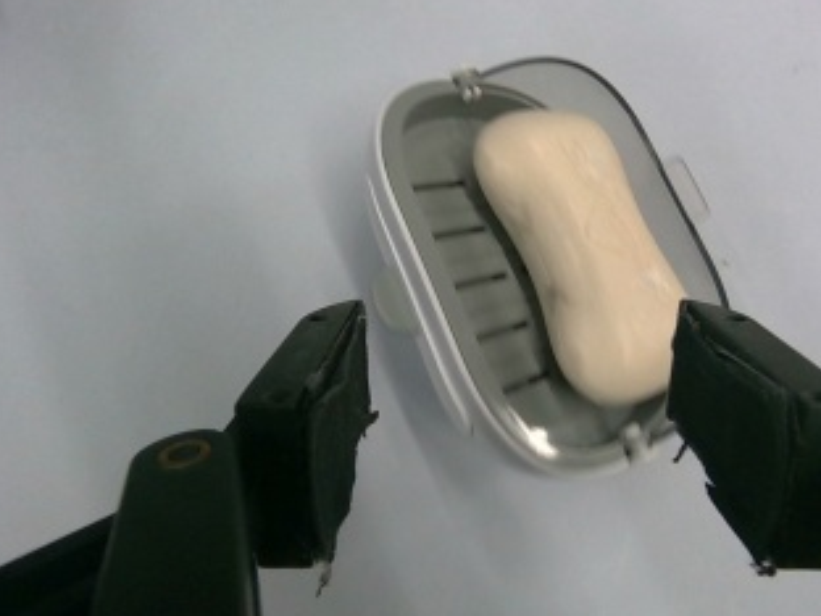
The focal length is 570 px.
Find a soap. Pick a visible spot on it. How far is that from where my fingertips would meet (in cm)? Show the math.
Where the fingertips would meet: pixel (518, 343), depth ≈ 11.2 cm
Soap: pixel (548, 169), depth ≈ 16.6 cm
Forward = object depth - fingertip depth = 16.6 - 11.2 = 5.4 cm
Right of the fingertips ≈ 1.3 cm
Down from the fingertips ≈ -4.7 cm
Straight-line distance = sqrt(forward^2 + right^2 + down^2) = sqrt(5.4^2 + 1.3^2 + (-4.7)^2) = 7.3 cm
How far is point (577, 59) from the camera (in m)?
0.242
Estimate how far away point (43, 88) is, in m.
0.214
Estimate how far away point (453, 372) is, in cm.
15.2
